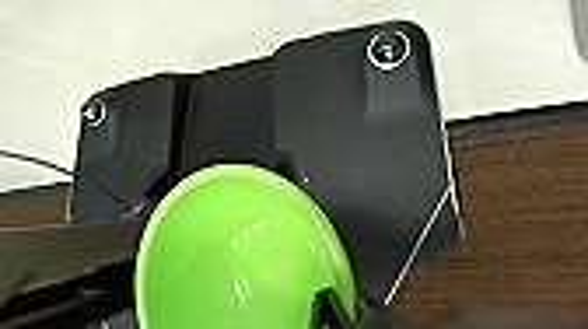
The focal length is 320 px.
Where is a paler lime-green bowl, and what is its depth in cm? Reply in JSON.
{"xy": [243, 253], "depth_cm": 18.5}
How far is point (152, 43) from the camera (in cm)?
93.8
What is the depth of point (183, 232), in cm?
17.2
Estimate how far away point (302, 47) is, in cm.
47.6
